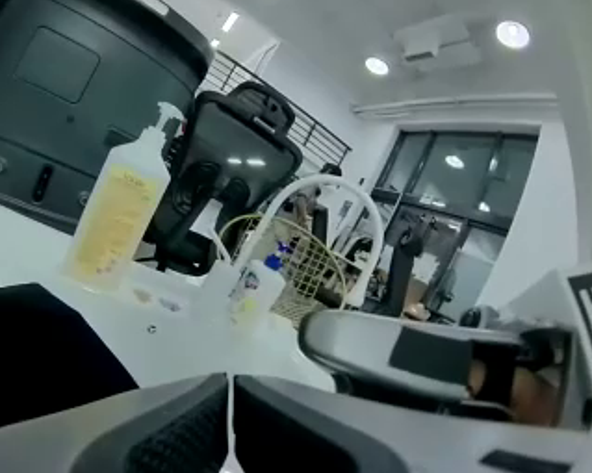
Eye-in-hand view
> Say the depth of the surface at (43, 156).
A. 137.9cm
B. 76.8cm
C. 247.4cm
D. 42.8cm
D
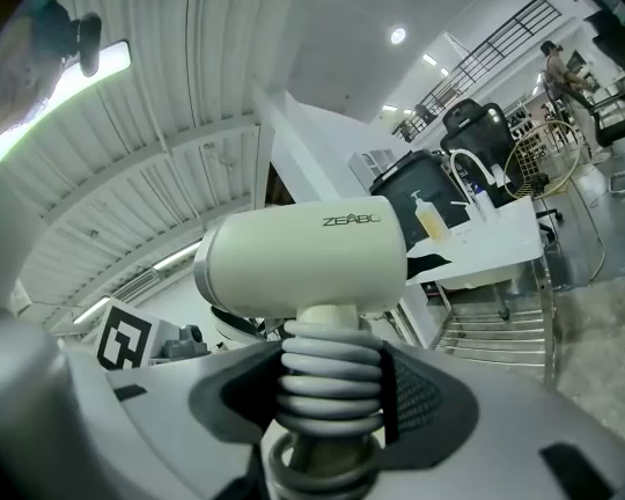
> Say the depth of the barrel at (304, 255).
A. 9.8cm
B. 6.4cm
A
